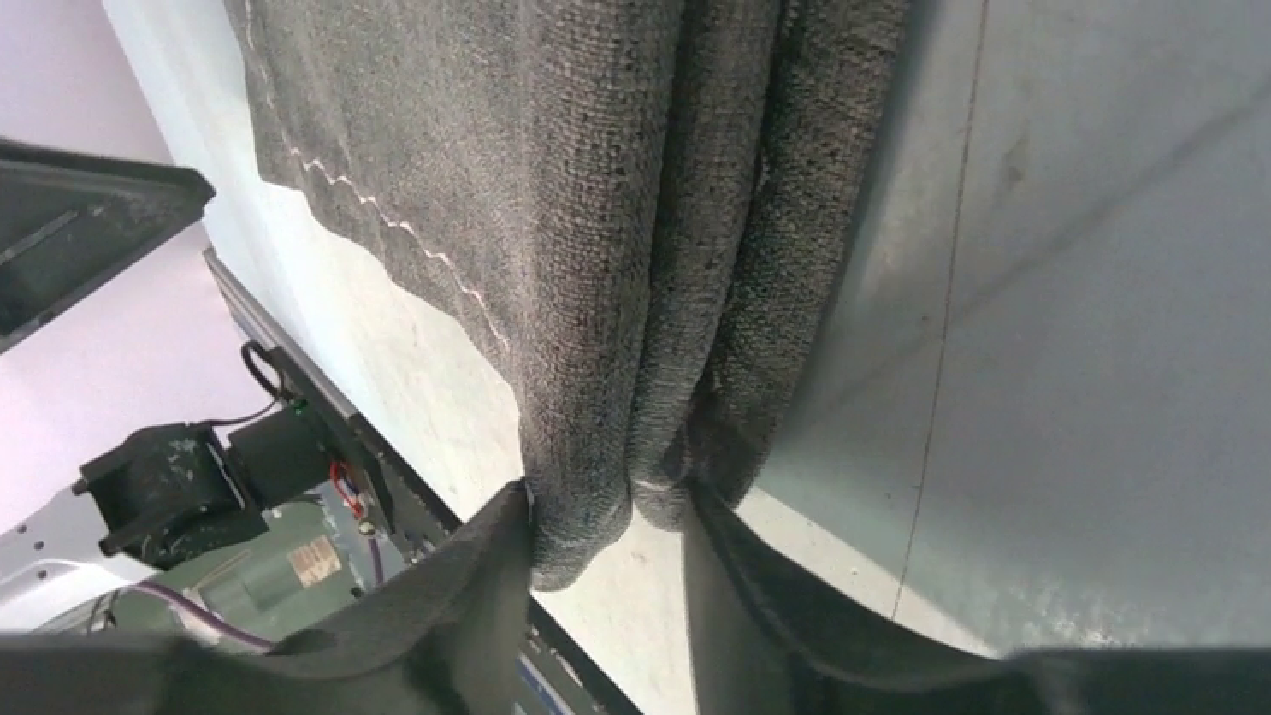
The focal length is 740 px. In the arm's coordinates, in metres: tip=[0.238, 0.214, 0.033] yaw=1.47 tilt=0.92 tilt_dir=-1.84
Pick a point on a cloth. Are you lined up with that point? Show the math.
Cloth: at (584, 158)
Where the gripper would land, going straight down: (689, 444)
Gap right in the picture ≈ 0.005 m (measured parallel to the ground, though from here the point appears left of the landing spot)
Gap up in the picture ≈ 0.076 m
Picture right, in the arm's axes = (cos(yaw), sin(yaw)) = (cos(1.47), sin(1.47)) = (0.101, 0.995)
Picture up, in the arm's axes = (-sin(yaw), cos(yaw)) = (-0.995, 0.101)
Move = gap right × picture right + gap up × picture up = 0.005 × (0.101, 0.995) + 0.076 × (-0.995, 0.101) = (-0.075, 0.013) m
Goal = tip + move = (0.238, 0.214) + (-0.075, 0.013) = (0.163, 0.227) m
Length of the move = √((-0.075)² + 0.013²) = 0.076 m
Lined up (within 0.02 m)? 0.076 ≥ 0.02, so no
